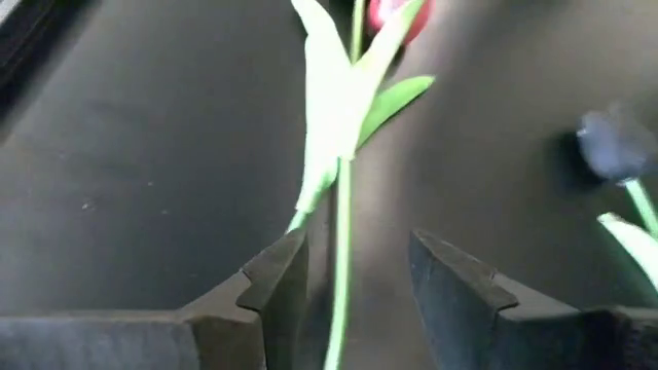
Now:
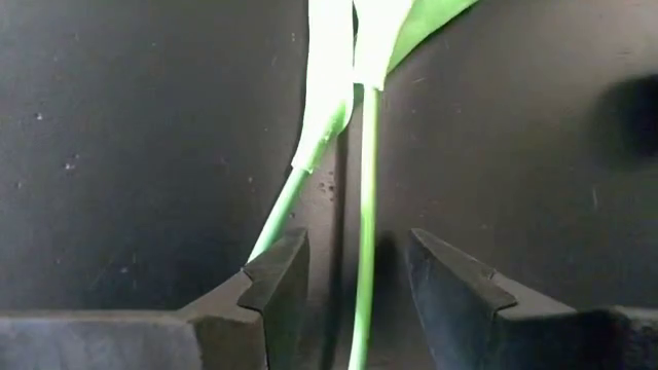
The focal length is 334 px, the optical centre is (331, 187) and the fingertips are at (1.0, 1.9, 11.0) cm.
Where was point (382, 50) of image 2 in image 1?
[356, 135]
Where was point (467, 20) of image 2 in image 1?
[419, 104]
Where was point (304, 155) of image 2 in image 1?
[304, 201]
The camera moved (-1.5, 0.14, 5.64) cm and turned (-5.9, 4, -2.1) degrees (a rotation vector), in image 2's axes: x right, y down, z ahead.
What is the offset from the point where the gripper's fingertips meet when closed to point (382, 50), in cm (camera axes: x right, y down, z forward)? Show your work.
In image 1: (356, 135)
Lens distortion: small
Corrected for the turn = (356, 135) rotated by (5.9, -4, 2.1) degrees = (335, 100)
Shift in y = 100 − 50 = 50 px
Pixels from centre = 100 − 187 = -87 px
Depth = (focal length × move down − pixels from centre × move ahead) ÷ shift = (334 × 0.14 − (-87) × 5.64) ÷ 50 = (46.76 − (-490.68)) ÷ 50 = 537.44 ÷ 50 = 10.7 cm
Right of the camera = (x − centre x) × depth ÷ focal length = (382 − 331) × 10.7 ÷ 334 = 1.6 cm
Down from the camera = (y − centre y) × depth ÷ focal length = (50 − 187) × 10.7 ÷ 334 = -4.4 cm
From the fingertips = (right, down, depth) − fingertips = (1.6, -4.4, 10.7) − (1.0, 1.9, 11.0) = (0.6, -6.3, -0.3) cm
Between the fingers? no
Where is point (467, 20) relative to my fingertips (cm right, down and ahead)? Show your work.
In image 1: (419, 104)
Lens distortion: small
Corrected for the turn = (419, 104) rotated by (5.9, -4, 2.1) degrees = (400, 71)
Shift in x = 400 − 467 = -67 px
Pixels from centre = 400 − 331 = 69 px
Depth = (focal length × move right − pixels from centre × move ahead) ÷ shift = (334 × (-1.5) − 69 × 5.64) ÷ (-67) = (-501 − 389.16) ÷ (-67) = -890.16 ÷ (-67) = 13.3 cm
Right of the camera ≈ 5.5 cm
Down from the camera ≈ -6.8 cm
From the fingertips = (right, down, depth) − fingertips = (5.5, -6.8, 13.3) − (1.0, 1.9, 11.0) = (4.5, -8.7, 2.3) cm
Between the fingers? no
